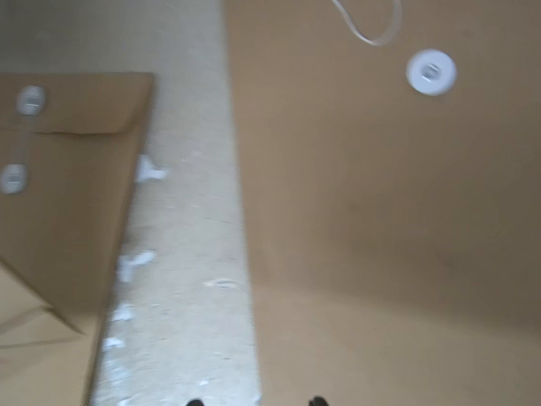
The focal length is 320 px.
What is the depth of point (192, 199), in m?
0.224
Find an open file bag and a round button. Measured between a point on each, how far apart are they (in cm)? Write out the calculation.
Open file bag: pixel (490, 247), depth ≈ 16.7 cm
Round button: pixel (431, 72), depth ≈ 18.5 cm
Gap in the image plane ≈ 9.5 cm
Depth gap = 18.5 − 16.7 = 1.8 cm
Straight-line distance = √(gap in the image plane² + depth gap²) = √(9.5² + 1.8²) = 9.7 cm
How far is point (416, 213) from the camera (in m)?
0.180
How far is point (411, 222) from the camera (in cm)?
18.0
